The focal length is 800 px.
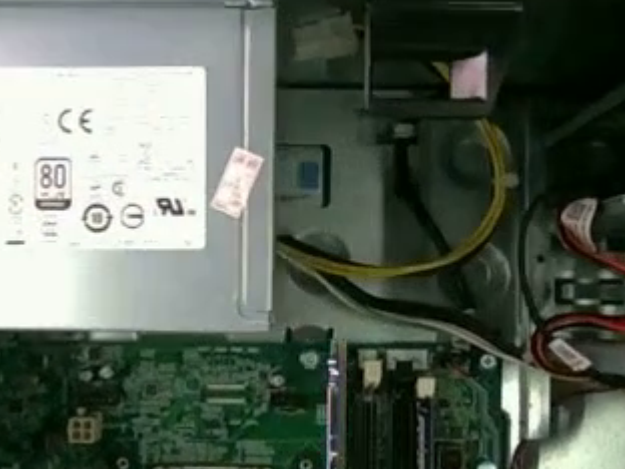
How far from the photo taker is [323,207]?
0.34 m

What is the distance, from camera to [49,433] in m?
0.31

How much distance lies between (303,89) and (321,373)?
4.74 inches

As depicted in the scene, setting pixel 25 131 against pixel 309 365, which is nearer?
pixel 25 131

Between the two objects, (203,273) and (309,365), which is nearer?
(203,273)

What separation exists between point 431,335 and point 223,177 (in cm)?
17.0

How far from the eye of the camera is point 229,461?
31.7 cm

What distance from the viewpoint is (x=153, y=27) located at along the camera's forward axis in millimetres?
188

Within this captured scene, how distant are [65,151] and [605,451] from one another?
10.41 inches

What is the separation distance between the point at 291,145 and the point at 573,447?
0.18 m

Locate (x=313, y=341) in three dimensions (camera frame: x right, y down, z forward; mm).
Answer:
(0, 44, 325)

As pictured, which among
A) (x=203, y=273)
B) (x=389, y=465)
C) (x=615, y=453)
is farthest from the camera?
(x=615, y=453)

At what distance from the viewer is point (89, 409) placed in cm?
31.7

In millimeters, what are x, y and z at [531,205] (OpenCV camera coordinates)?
(90, -12, 333)

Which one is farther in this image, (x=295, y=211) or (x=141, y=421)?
(x=295, y=211)

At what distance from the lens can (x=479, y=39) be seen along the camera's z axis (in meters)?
0.19

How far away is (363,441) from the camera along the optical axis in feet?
1.03

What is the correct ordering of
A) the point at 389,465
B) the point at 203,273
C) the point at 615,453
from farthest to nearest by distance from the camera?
the point at 615,453 → the point at 389,465 → the point at 203,273

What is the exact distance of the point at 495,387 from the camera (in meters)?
0.33

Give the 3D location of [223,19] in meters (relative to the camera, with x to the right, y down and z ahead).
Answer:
(-0.021, -0.050, 0.189)

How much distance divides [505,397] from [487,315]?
35 mm

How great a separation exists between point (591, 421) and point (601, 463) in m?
0.02

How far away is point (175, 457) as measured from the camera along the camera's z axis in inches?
12.47
